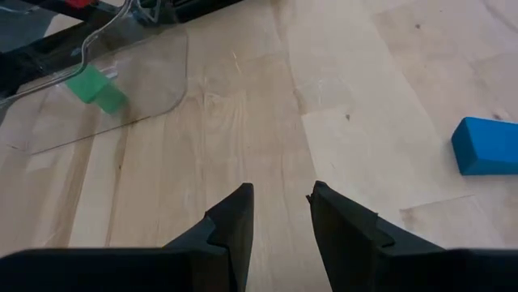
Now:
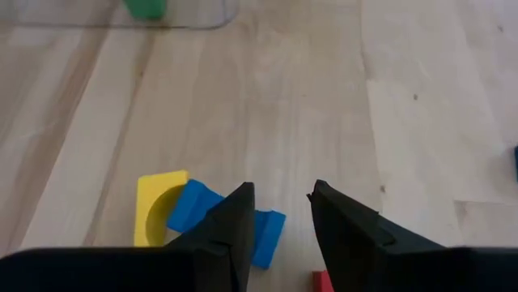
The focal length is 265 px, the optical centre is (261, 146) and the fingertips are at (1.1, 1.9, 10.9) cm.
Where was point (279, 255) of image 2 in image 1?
out of view
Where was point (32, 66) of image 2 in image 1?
[43, 185]
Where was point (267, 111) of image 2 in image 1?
[219, 171]
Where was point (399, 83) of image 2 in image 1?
[331, 108]
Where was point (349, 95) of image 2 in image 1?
[287, 134]
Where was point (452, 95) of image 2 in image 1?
[382, 104]
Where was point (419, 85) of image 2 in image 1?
[350, 104]
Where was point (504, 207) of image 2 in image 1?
[452, 202]
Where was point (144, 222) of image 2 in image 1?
out of view
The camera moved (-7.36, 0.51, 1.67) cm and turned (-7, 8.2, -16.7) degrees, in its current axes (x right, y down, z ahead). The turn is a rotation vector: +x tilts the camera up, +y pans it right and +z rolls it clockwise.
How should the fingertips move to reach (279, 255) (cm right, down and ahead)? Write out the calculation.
In image 1: out of view, so can't triangulate
Estimated depth ≈ 16.1 cm
Right of the camera = (x - centre x) * depth / focal length = (279 - 261) * 16.1 / 265 = 1.1 cm
Down from the camera = (y - centre y) * depth / focal length = (255 - 146) * 16.1 / 265 = 6.6 cm
Offset = (right, down, depth) - fingertips = (1.1, 6.6, 16.1) - (1.1, 1.9, 10.9) = (0.0, 4.7, 5.2) cm
Would closing now pinch that exact spot? no
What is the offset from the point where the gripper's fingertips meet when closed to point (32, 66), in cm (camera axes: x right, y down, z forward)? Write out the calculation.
In image 1: (43, 185)
Lens distortion: small
Corrected for the turn = (43, 185) rotated by (7, -8.2, 16.7) degrees = (-28, 76)
Parallax in x = -28 - 32 = -60 px
Pixels from centre = -28 - 261 = -289 px
Depth = (focal length * move right - pixels from centre * move ahead) / parallax = (265 * (-7.36) - (-289) * 1.67) / (-60) = (-1950.4 - (-482.63)) / (-60) = -1467.77 / (-60) = 24.5 cm
Right of the camera ≈ -21.5 cm
Down from the camera ≈ -7.5 cm
Offset = (right, down, depth) - fingertips = (-21.5, -7.5, 24.5) - (1.1, 1.9, 10.9) = (-22.6, -9.4, 13.6) cm
Would closing now pinch that exact spot? no
